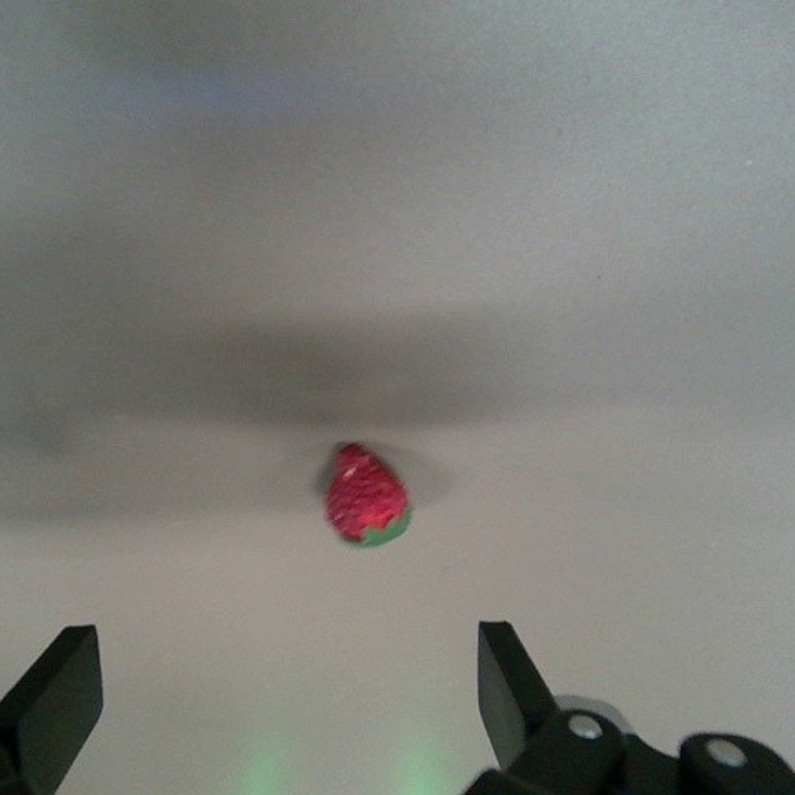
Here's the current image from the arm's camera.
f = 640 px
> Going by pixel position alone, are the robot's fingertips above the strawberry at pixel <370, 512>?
No
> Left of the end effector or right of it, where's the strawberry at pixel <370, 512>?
Right
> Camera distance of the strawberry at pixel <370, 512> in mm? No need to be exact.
233 mm
